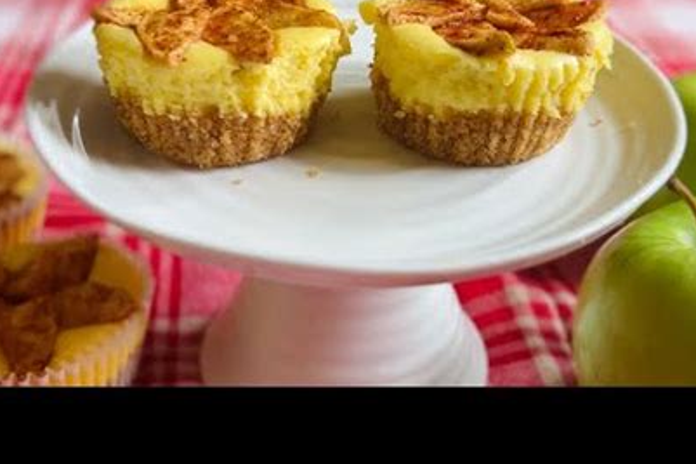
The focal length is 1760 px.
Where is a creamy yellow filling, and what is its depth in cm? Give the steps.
Pixel: (217, 66)
Endpoints: (99, 58), (332, 72)
Apparent size = √((332 - 99)² + (72 - 58)²) = 233 px
True size ≈ 6.4 cm
Distance = focal length · true size / apparent size = 1760 · 6.4 / 233 = 48.3 cm
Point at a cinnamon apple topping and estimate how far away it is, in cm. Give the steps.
Pixel: (223, 14)
Endpoints: (98, 21), (335, 16)
Apparent size = √((335 - 98)² + (21 - 16)²) = 237 px
True size ≈ 6.8 cm
Distance = focal length · true size / apparent size = 1760 · 6.8 / 237 = 50.5 cm
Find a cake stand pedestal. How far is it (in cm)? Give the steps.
Pixel: (344, 338)
Endpoints: (205, 338), (479, 338)
Apparent size = 479 - 205 = 274 px
True size ≈ 8.7 cm
Distance = focal length · true size / apparent size = 1760 · 8.7 / 274 = 55.9 cm
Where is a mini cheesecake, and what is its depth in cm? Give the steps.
Pixel: (219, 63)
Endpoints: (99, 65), (349, 49)
Apparent size = √((349 - 99)² + (65 - 49)²) = 251 px
True size ≈ 7.0 cm
Distance = focal length · true size / apparent size = 1760 · 7.0 / 251 = 49.1 cm
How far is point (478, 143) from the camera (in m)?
0.50
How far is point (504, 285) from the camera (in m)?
0.63
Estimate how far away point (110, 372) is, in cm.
55.4
